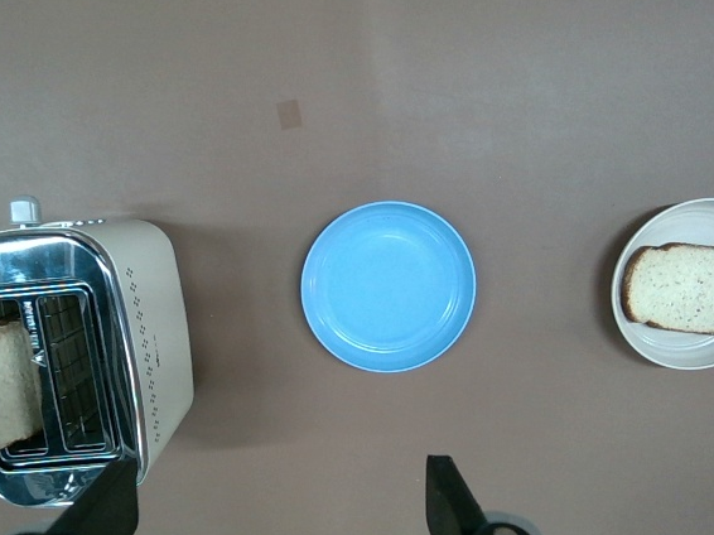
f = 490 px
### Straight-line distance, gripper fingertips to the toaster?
296 millimeters

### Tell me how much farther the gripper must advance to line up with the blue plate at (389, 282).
410 millimeters

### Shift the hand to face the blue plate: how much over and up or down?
right 95 millimeters / up 26 millimeters

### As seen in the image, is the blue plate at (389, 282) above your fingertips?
yes

